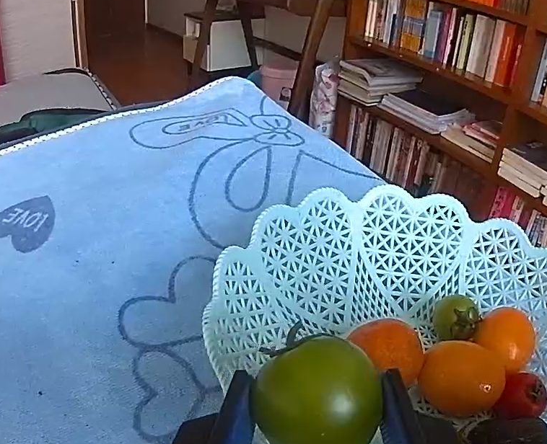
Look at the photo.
Operator: How far away from the viewer does the surface at (12, 70) sit in m? Number only.
Robot: 2.662
Operator: Guess how far the surface at (332, 64) is from the lens. In m, please. Number only.
Robot: 1.887
Operator: What's the depth of the surface at (21, 419) in this frame in m? Number only.
Robot: 0.188
Operator: Any idea how far the surface at (456, 377) is from the surface at (21, 419) in m? Number only.
Robot: 0.220
Operator: dist the surface at (12, 70) to the surface at (332, 64) in m? Number only.
Robot: 2.300
Operator: How far is the surface at (197, 9) from me, looking through this camera in m? Number only.
Robot: 3.548
